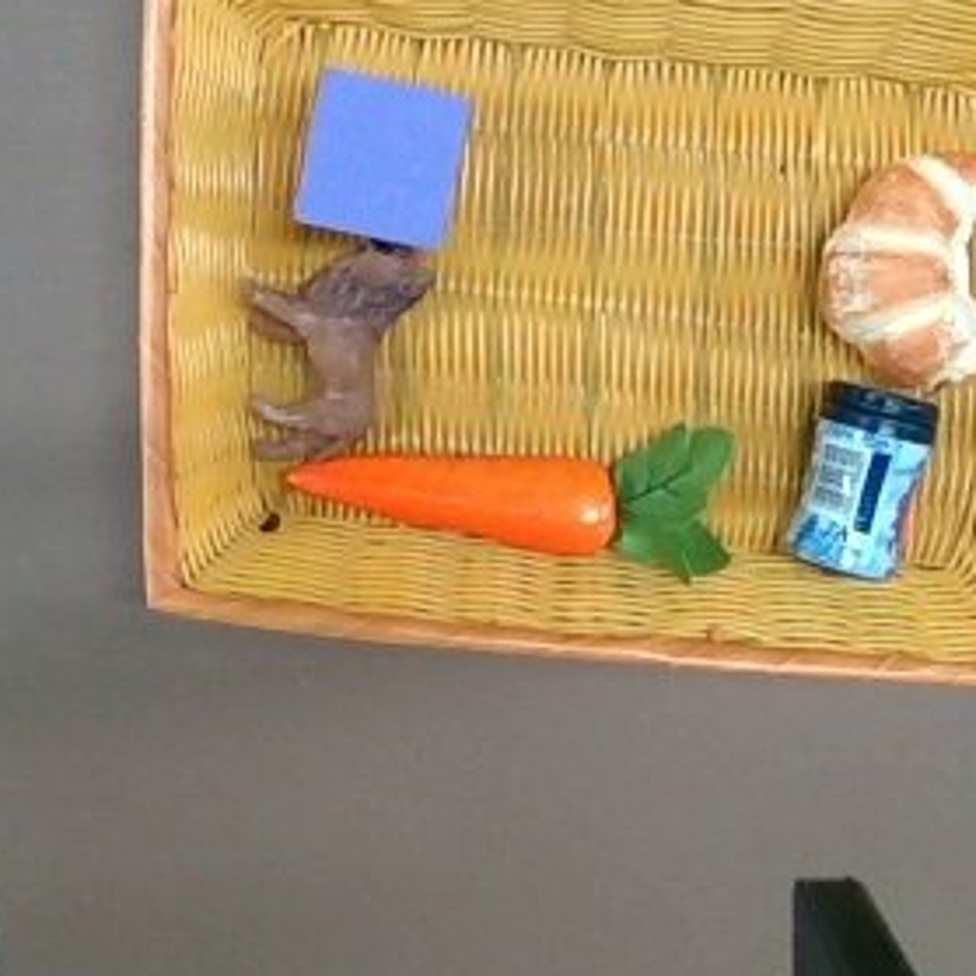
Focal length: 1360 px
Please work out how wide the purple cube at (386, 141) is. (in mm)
60 millimetres
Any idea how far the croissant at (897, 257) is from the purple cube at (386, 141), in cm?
My estimate is 21.2 centimetres.
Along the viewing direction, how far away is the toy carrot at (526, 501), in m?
0.584 metres from the camera.
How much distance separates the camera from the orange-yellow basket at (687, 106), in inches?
The camera is 23.1 inches from the orange-yellow basket at (687, 106).
